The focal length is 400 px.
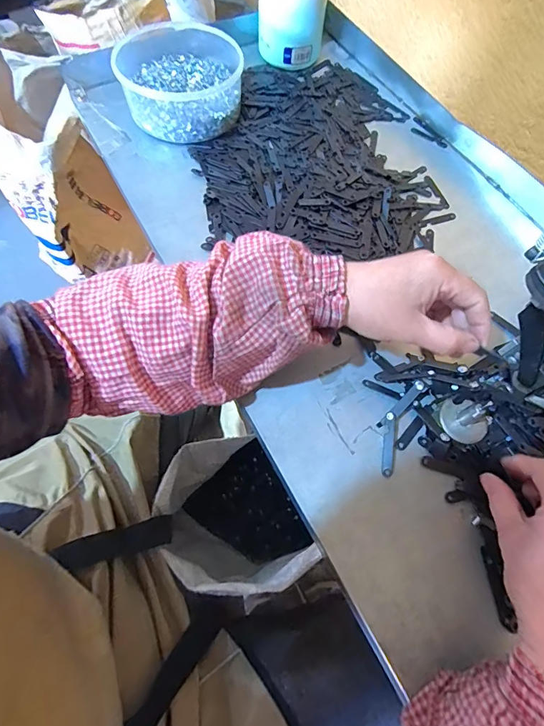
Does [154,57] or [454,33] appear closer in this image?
[154,57]

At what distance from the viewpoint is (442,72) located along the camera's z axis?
1.275 m

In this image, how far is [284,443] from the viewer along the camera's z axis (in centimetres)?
34.8

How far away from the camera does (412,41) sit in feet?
4.213

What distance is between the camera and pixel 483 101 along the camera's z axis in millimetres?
1181

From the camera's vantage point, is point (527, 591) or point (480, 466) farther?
point (480, 466)

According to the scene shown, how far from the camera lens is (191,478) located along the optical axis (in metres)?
0.631

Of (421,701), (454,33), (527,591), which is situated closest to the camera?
(527,591)

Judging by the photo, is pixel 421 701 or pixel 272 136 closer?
pixel 421 701

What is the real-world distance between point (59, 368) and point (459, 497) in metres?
0.321

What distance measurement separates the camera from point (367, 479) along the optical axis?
334mm

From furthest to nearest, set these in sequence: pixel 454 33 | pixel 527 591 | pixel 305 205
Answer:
1. pixel 454 33
2. pixel 305 205
3. pixel 527 591

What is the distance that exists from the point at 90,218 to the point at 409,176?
109.5cm

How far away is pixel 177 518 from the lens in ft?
2.377

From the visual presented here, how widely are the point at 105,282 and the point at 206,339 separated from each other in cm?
9.3

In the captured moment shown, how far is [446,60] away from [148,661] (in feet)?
5.546

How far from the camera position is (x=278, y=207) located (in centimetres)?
42.0

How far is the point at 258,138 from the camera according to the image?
0.484 metres

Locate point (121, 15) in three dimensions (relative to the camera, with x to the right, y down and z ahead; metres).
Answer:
(-0.386, -0.903, 0.957)

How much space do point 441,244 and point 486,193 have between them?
105mm

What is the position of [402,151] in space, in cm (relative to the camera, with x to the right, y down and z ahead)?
(16.8, -27.2, 47.7)

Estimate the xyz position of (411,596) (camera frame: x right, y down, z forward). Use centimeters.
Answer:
(10.3, 16.6, 30.9)

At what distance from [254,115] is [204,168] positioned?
0.386 feet
